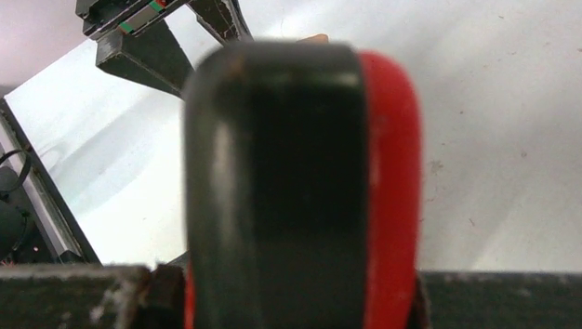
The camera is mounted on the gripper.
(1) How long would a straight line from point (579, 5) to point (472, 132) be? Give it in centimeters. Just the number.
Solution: 19.9
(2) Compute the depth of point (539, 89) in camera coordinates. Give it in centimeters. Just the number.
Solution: 36.1
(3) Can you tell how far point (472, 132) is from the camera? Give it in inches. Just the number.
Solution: 13.9
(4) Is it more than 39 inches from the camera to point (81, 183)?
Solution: No.
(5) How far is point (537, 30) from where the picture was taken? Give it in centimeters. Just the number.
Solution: 39.8
